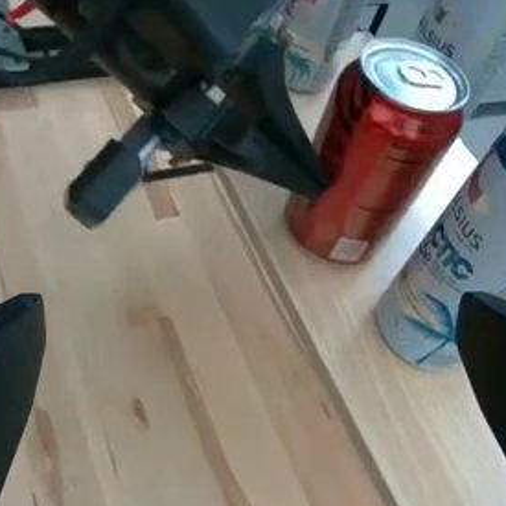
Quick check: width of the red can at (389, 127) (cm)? 6.1 centimeters
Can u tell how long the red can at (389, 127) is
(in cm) 13.0 centimeters
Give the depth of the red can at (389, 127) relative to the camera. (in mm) 277 millimeters
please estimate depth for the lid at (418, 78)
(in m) 0.284 meters
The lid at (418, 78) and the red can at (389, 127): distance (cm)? 3.1 centimeters
